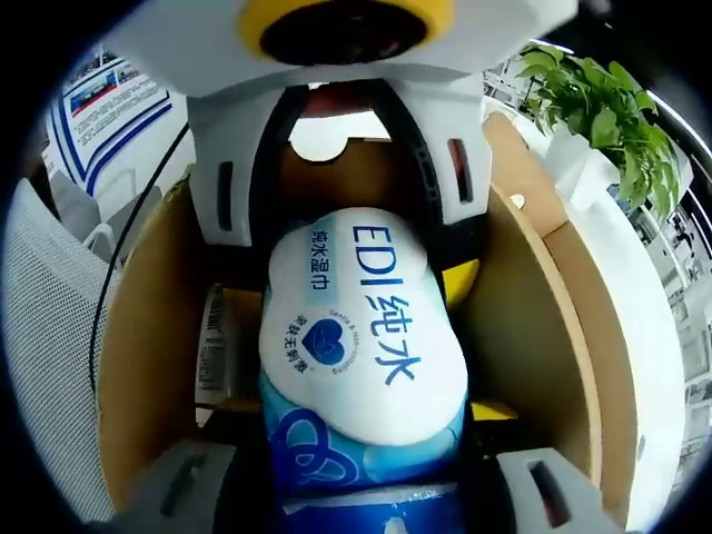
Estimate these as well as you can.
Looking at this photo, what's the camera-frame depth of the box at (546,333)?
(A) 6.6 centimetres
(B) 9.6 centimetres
(A)

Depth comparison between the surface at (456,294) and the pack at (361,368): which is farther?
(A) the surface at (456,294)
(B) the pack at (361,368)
(A)

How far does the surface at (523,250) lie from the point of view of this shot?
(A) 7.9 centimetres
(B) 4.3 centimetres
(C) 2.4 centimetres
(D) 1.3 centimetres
(A)

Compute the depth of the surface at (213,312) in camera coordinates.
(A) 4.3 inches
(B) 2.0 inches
(A)

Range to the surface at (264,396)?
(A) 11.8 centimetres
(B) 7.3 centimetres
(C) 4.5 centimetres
(B)

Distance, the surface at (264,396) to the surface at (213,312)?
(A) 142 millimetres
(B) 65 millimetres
(B)

